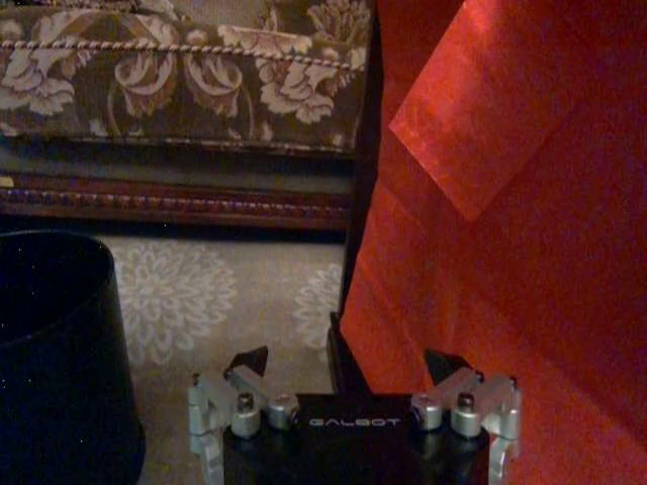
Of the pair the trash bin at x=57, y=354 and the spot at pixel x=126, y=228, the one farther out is the spot at pixel x=126, y=228.
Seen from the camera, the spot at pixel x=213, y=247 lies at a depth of one hundred three centimetres.
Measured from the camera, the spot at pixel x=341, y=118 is eighty-six centimetres away.
